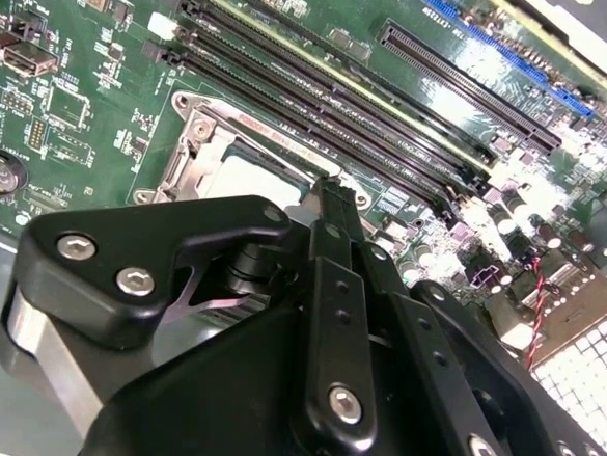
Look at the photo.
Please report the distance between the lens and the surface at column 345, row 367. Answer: 7.2 centimeters
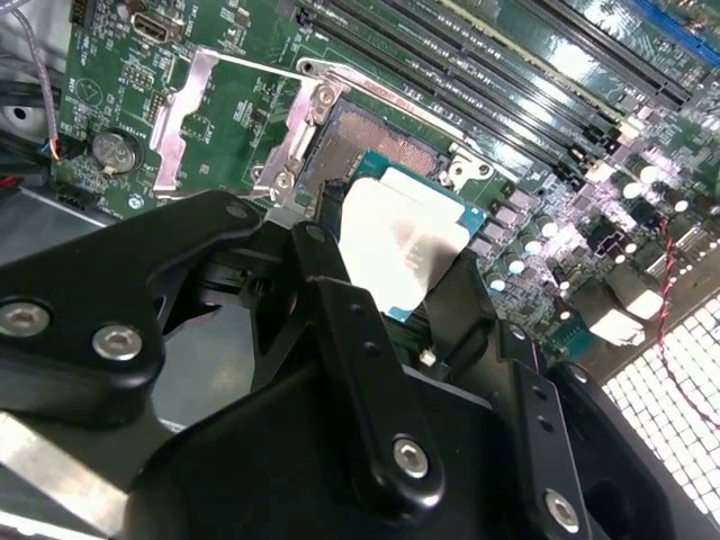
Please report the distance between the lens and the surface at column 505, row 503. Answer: 7.3 centimeters
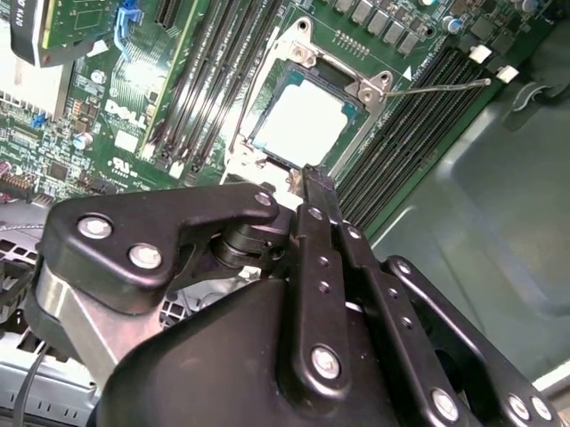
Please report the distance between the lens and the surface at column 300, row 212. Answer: 12.2 centimeters
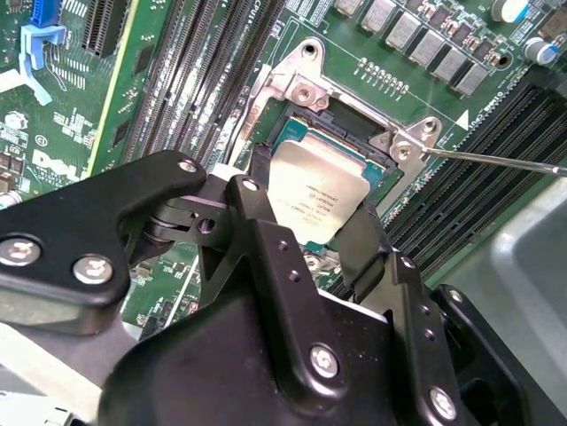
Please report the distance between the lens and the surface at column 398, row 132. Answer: 13.7 centimeters
